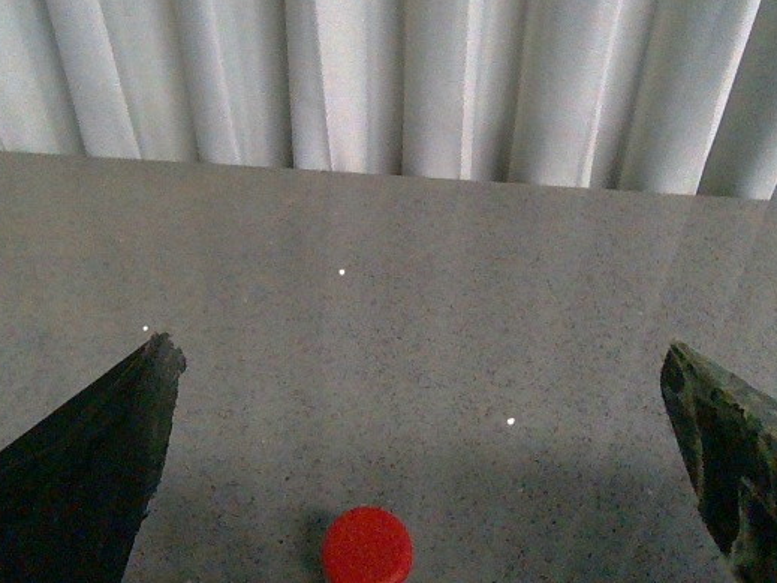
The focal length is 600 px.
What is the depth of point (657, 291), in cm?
51.0
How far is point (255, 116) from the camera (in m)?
0.712
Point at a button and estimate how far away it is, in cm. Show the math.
Pixel: (369, 544)
Endpoints: (322, 544), (412, 544)
Apparent size = 412 - 322 = 90 px
Physical size ≈ 3.8 cm
Distance = focal length · physical size / apparent size = 600 · 3.8 / 90 = 25.3 cm
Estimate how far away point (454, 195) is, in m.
0.679
